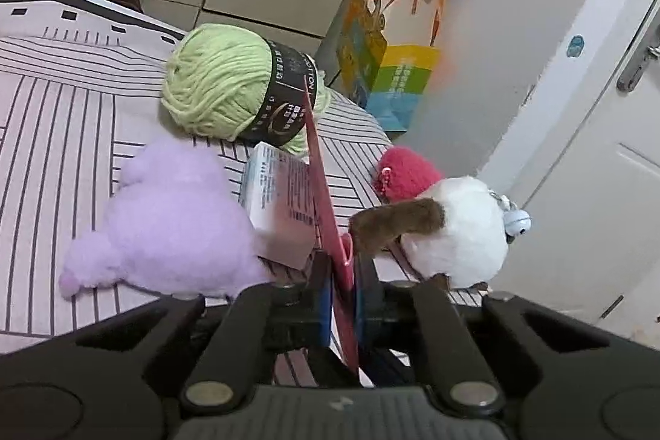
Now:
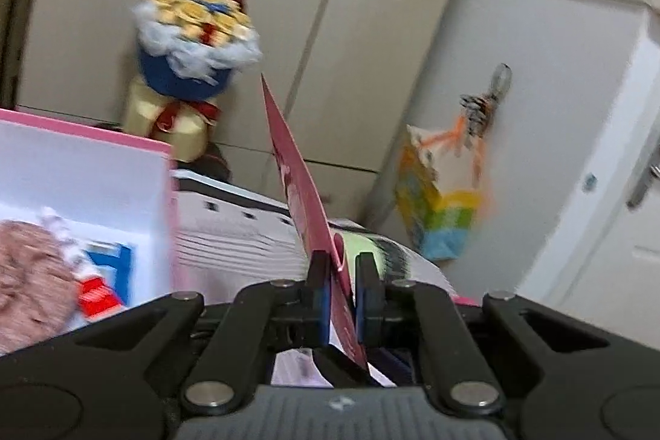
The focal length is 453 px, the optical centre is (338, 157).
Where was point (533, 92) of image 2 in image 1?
out of view
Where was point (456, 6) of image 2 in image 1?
out of view
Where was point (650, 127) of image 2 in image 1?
out of view
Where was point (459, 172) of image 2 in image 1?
[414, 25]
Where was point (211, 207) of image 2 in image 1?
[68, 17]
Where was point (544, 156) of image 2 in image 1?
[520, 12]
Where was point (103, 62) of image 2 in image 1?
out of view
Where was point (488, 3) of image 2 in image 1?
out of view
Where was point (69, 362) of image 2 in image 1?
on the gripper
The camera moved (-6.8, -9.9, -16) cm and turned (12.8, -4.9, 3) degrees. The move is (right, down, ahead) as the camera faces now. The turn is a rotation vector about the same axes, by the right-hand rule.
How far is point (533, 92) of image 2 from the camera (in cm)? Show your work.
In image 1: out of view, so can't triangulate
Estimated depth ≈ 89.4 cm
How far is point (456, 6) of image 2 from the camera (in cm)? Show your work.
In image 1: out of view, so can't triangulate
Estimated depth ≈ 124.8 cm
